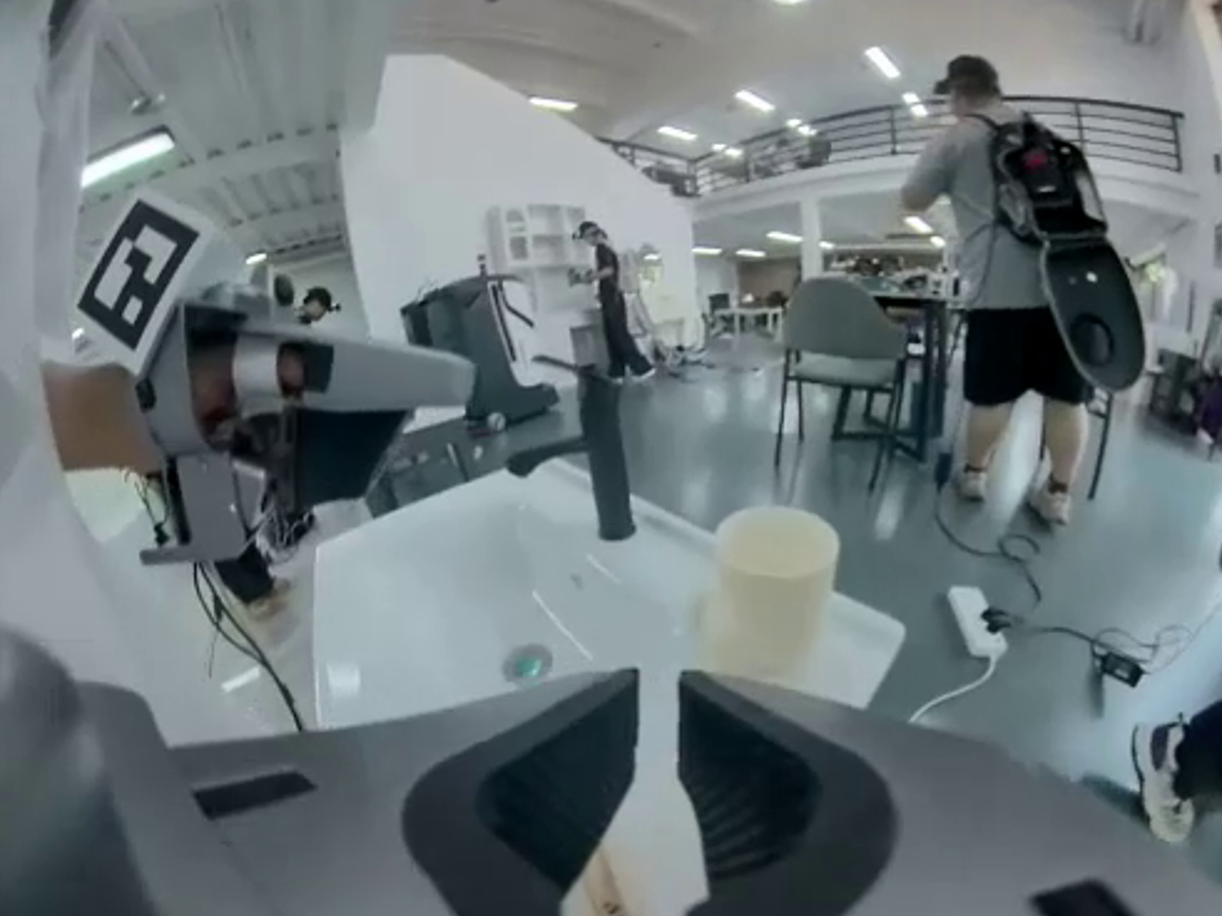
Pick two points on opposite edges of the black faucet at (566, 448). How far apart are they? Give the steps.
True size ≈ 10.8 cm
Edges: (512, 455), (621, 443)
Apparent size = sqrt((621 - 512)^2 + (455 - 443)^2) = 110 px
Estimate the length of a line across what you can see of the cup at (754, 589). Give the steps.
True size ≈ 7.4 cm
Edges: (716, 581), (825, 606)
Apparent size = sqrt((825 - 716)^2 + (606 - 581)^2) = 112 px
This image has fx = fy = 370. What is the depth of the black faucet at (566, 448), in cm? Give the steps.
Depth = focal length * true size / apparent size = 370 * 10.8 / 110 = 36.3 cm
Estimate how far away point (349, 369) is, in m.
0.125
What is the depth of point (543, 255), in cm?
336.1
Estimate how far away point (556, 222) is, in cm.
334.9
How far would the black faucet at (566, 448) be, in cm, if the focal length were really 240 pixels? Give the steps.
Depth = focal length * true size / apparent size = 240 * 10.8 / 110 = 23.6 cm
